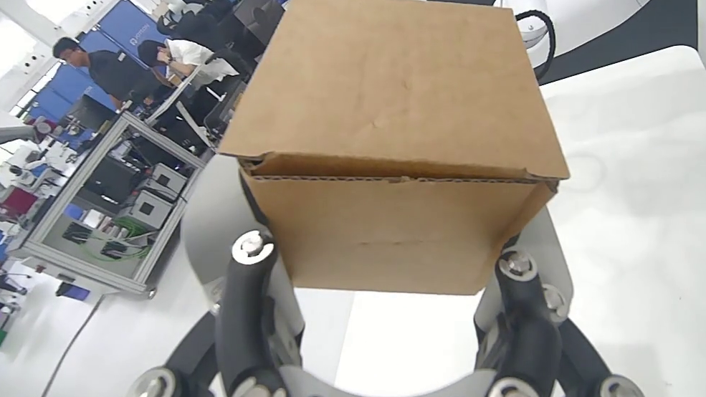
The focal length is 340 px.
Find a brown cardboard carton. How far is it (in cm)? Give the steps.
Location: (392, 136)
Opposite edges: (225, 135), (562, 155)
Apparent span = sqrt((562 - 225)^2 + (155 - 135)^2) = 338 px
Real span ≈ 8.2 cm
Distance from the camera = focal length * real span / apparent span = 340 * 8.2 / 338 = 8.2 cm
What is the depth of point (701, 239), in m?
0.38
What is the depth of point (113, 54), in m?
2.53
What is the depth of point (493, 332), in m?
0.09
